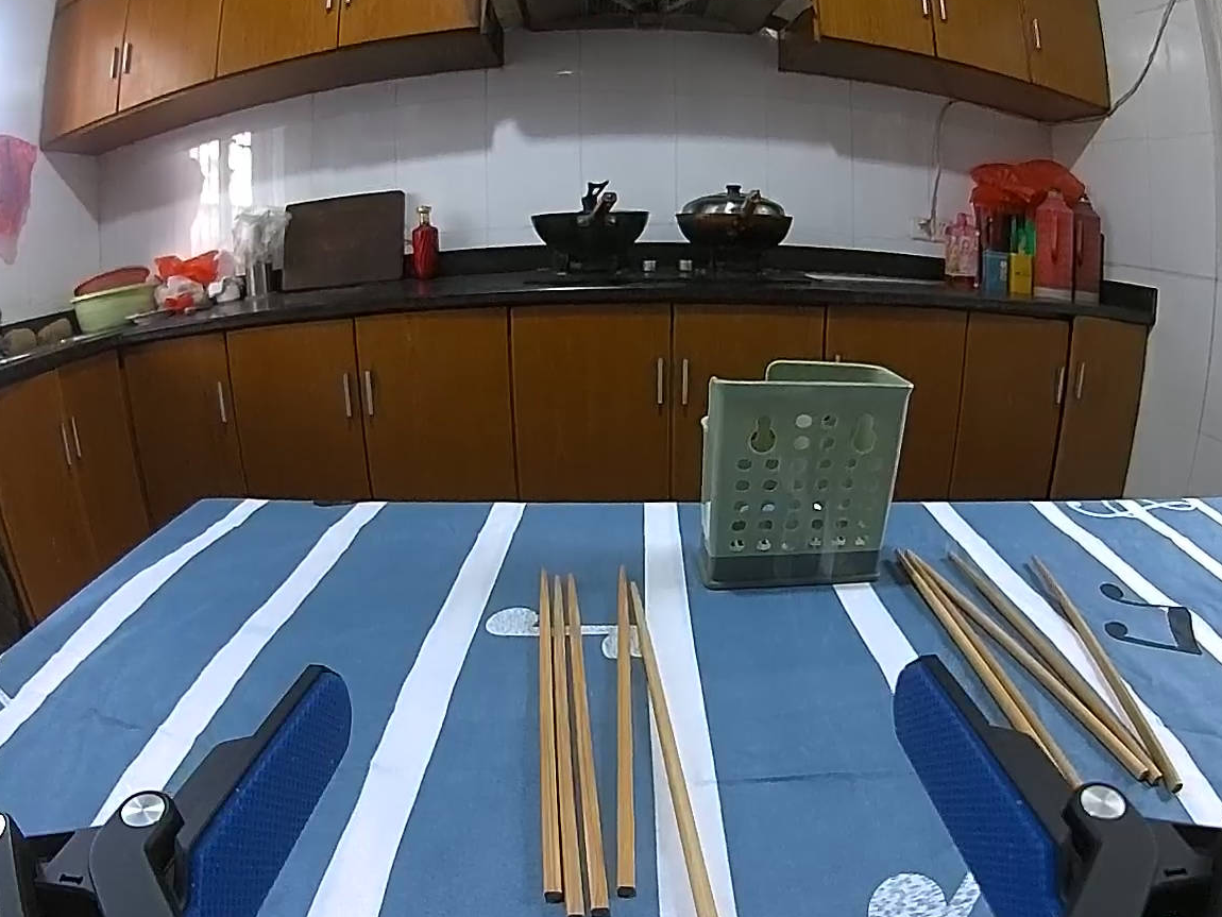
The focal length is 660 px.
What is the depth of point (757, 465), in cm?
40.4
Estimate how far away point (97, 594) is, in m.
0.382
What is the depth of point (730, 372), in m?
1.532
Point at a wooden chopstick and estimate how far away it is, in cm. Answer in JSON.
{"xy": [651, 668], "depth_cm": 34.3}
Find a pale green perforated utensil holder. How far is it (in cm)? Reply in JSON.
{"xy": [798, 447], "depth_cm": 40.0}
